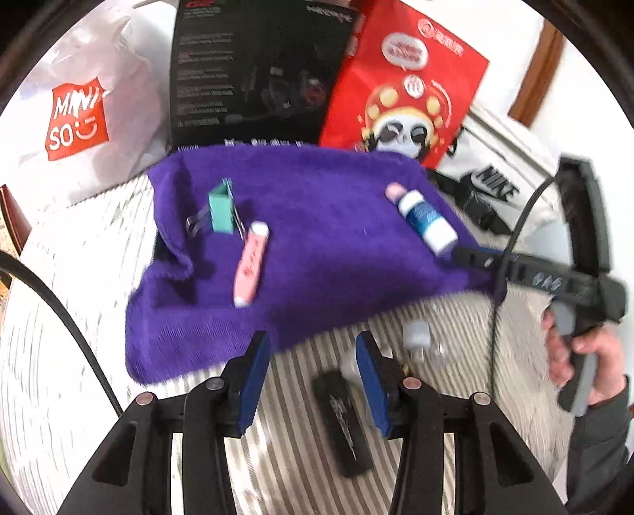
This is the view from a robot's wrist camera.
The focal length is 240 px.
Where along the depth axis is the surface at [470, 115], counting from the camera? A rough figure will do. 29 centimeters
How far does the camera sit from the surface at [379, 451]? A rough figure will do. 14 centimeters
i need the depth for the surface at [453, 140]
A rough figure will do. 33 centimeters
Please tell me the depth of the surface at [434, 229] as seen from the camera. A rough figure will do. 24 centimeters
Of the surface at [254, 399] and the surface at [153, 315], which has the smaller depth? the surface at [254, 399]
